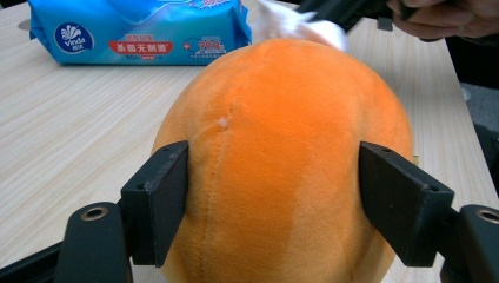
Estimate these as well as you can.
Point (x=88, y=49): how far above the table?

2.2 cm

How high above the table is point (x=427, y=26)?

7.5 cm

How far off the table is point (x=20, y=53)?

0.0 cm

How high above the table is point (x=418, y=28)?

7.3 cm

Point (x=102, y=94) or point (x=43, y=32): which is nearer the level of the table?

point (x=102, y=94)

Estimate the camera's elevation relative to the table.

14.8 cm

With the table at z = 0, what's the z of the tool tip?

6.1 cm

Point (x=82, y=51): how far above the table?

2.0 cm

